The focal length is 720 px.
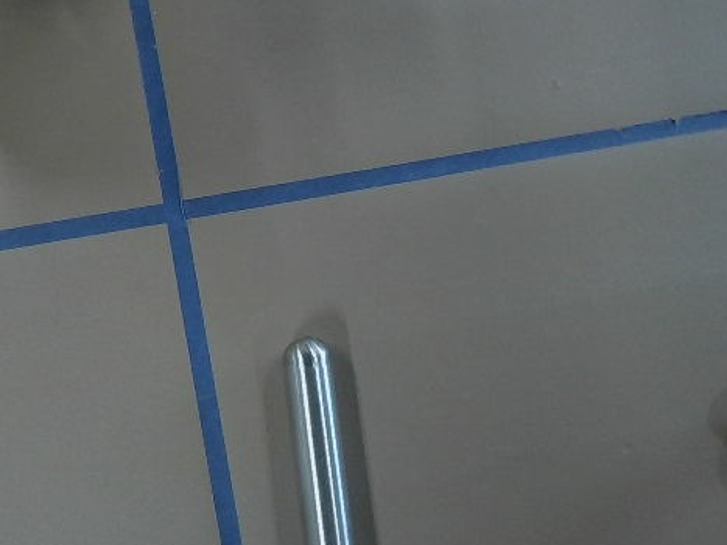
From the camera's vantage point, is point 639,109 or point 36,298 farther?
point 639,109

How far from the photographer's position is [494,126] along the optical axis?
37.7 centimetres

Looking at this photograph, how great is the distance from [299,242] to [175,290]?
6.6 centimetres

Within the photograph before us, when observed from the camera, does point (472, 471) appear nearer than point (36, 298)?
No

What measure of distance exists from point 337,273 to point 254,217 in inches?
1.97

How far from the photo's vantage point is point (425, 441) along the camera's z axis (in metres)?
0.369

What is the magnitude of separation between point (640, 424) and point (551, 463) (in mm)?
51

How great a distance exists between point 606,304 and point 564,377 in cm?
4.4

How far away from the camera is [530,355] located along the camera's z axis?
377mm

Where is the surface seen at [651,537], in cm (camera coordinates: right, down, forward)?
(14.7, 13.6, 38.3)

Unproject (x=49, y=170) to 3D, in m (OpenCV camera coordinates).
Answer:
(-0.154, -0.050, 0.347)

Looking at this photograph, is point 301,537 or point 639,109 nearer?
point 301,537

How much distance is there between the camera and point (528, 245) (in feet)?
1.239

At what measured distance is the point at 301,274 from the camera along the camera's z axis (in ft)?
1.188

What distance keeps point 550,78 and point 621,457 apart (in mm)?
199

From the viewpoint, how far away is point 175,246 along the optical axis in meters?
0.354

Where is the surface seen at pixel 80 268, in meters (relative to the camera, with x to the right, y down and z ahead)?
(-0.139, -0.002, 0.348)

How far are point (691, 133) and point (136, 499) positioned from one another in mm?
341

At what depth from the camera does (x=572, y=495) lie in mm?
378

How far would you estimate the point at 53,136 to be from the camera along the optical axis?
34.7 centimetres

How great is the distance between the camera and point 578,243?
38.1cm
